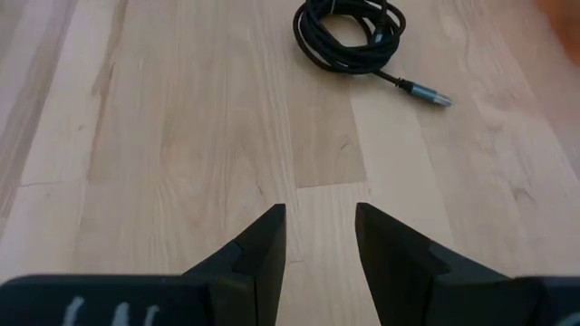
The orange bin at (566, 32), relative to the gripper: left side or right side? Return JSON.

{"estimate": "right"}

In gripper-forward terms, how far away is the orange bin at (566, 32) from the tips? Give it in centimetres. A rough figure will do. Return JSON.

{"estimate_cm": 16}

